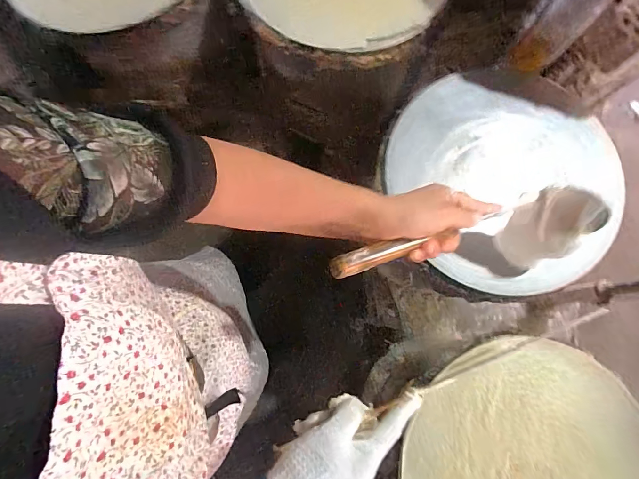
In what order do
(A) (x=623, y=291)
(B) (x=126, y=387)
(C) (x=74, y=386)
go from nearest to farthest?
1. (C) (x=74, y=386)
2. (B) (x=126, y=387)
3. (A) (x=623, y=291)

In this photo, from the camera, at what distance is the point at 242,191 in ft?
1.170

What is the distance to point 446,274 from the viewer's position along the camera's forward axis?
1.831ft

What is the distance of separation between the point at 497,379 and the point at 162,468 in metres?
0.457

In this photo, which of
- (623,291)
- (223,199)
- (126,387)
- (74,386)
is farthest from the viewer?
(623,291)

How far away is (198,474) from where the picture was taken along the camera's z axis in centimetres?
31.0

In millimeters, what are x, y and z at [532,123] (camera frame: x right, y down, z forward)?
(364, -200, 613)

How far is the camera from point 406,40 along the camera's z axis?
62.3 centimetres

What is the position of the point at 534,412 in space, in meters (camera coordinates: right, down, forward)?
(0.307, 0.247, 0.511)

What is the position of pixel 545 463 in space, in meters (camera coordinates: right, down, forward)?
(0.312, 0.310, 0.496)

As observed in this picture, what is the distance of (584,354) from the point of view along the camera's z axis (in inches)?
21.43

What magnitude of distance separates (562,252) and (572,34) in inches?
19.13

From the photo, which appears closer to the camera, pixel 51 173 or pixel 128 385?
pixel 51 173

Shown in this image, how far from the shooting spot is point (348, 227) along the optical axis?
1.218 feet

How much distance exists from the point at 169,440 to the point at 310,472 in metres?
0.141

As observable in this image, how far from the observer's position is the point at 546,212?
0.462 metres

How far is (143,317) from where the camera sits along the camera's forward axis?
277 millimetres

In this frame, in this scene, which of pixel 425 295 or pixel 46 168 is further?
pixel 425 295

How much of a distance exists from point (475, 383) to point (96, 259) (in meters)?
0.508

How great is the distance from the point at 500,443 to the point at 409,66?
0.834m

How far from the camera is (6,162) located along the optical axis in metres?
0.200

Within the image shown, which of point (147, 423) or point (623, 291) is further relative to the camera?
point (623, 291)

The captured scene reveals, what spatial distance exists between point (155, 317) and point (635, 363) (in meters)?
2.701
